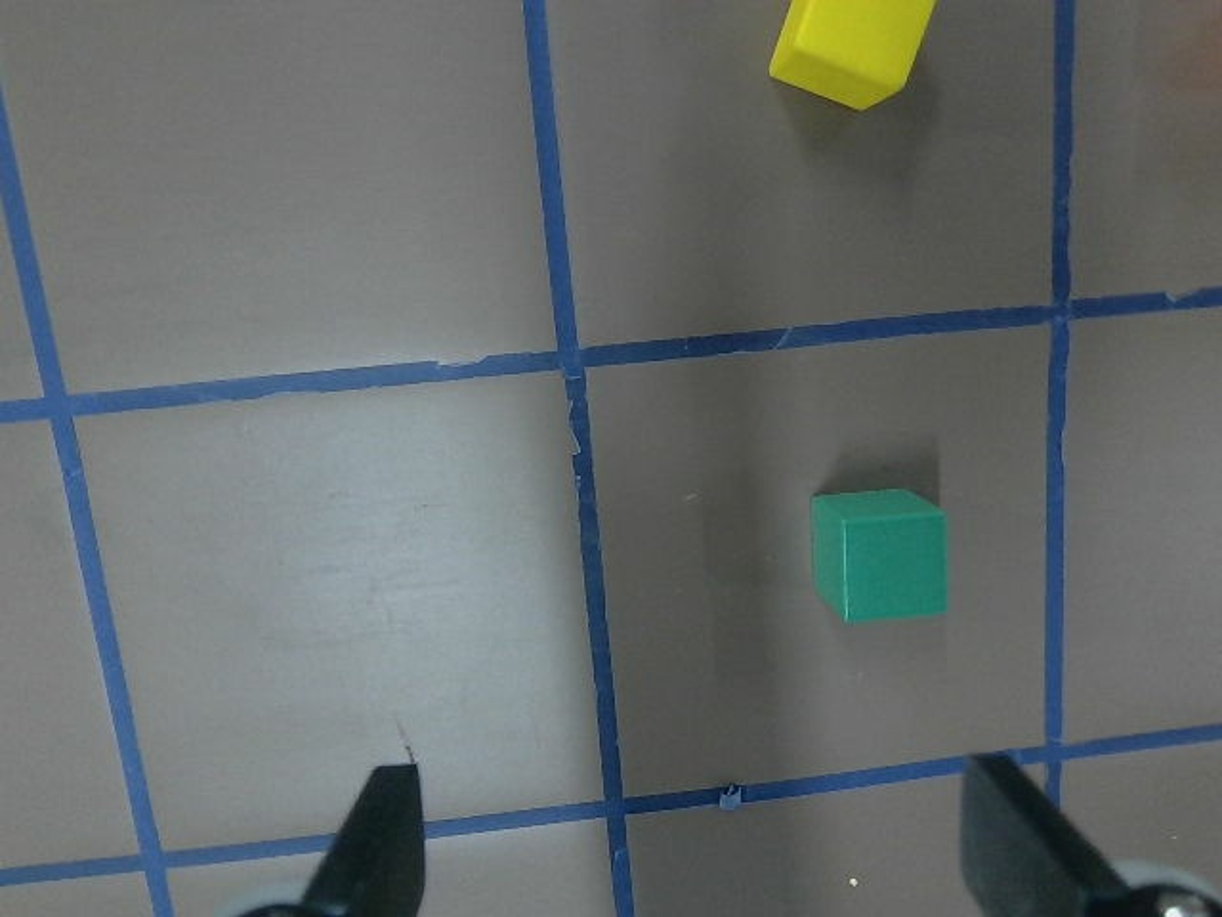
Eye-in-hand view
[request] In the real world, how wide is the green cube?
[reply] 6.4 cm.
